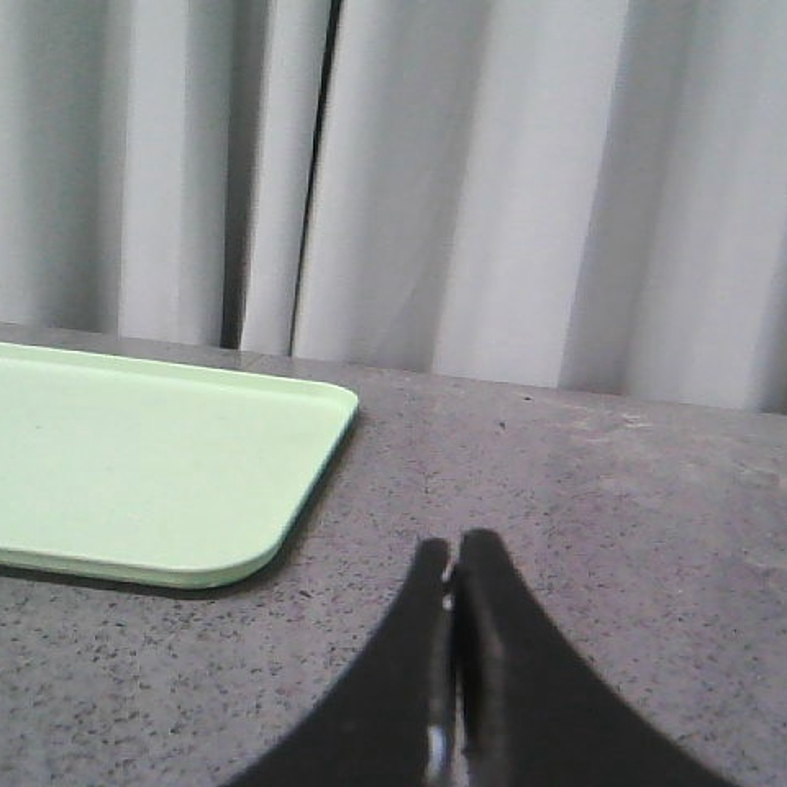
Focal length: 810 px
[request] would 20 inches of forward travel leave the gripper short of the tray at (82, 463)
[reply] no
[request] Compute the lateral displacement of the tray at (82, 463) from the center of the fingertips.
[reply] left 20.1 centimetres
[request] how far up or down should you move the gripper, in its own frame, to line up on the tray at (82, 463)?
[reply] down 12.5 centimetres
